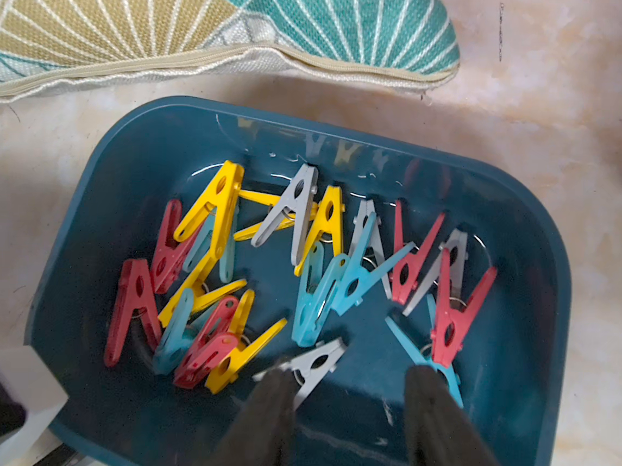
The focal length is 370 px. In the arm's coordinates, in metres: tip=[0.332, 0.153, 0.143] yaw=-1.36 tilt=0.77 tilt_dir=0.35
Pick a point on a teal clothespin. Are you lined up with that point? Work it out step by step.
Teal clothespin: pixel (407, 344)
Where the gripper would land if lowered vertically: (374, 347)
Error right in the picture ≈ 0.020 m
Error up in the picture ≈ 0.002 m
Picture right, in the arm's axes = (cos(yaw), sin(yaw)) = (cos(-1.36), sin(-1.36)) = (0.209, -0.978)
Picture up, in the arm's axes = (-sin(yaw), cos(yaw)) = (0.978, 0.209)
Move = error right × picture right + error up × picture up = 0.020 × (0.209, -0.978) + 0.002 × (0.978, 0.209) = (0.006, -0.019) m
New position = tip + move = (0.332, 0.153) + (0.006, -0.019) = (0.338, 0.134) m
Length of the move = √(0.006² + (-0.019)²) = 0.01992 m
Lined up (within 0.02 m)? 0.01992 < 0.02, so yes
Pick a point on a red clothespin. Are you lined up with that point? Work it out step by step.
Red clothespin: pixel (136, 298)
Where the gripper would land if lowered vertically: (374, 347)
Error right in the picture ≈ -0.144 m
Error up in the picture ≈ 0.025 m
Picture right, in the arm's axes = (cos(yaw), sin(yaw)) = (cos(-1.36), sin(-1.36)) = (0.209, -0.978)
Picture up, in the arm's axes = (-sin(yaw), cos(yaw)) = (0.978, 0.209)
Move = error right × picture right + error up × picture up = -0.144 × (0.209, -0.978) + 0.025 × (0.978, 0.209) = (-0.006, 0.146) m
New position = tip + move = (0.332, 0.153) + (-0.006, 0.146) = (0.326, 0.299) m
Length of the move = √((-0.006)² + 0.146²) = 0.146 m
Lined up (within 0.02 m)? 0.146 ≥ 0.02, so no
